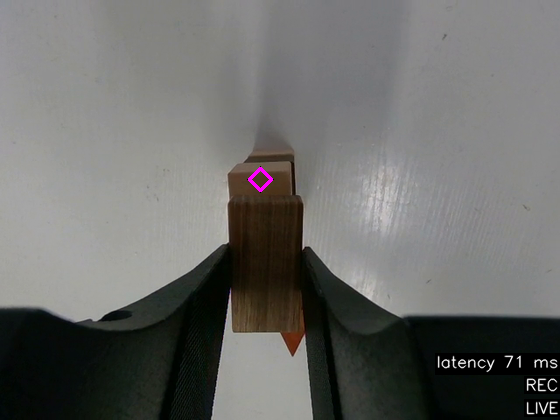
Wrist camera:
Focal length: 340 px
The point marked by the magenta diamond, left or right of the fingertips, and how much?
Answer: 0.3 cm left
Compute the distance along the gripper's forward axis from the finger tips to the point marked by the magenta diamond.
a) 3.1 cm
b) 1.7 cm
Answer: a) 3.1 cm
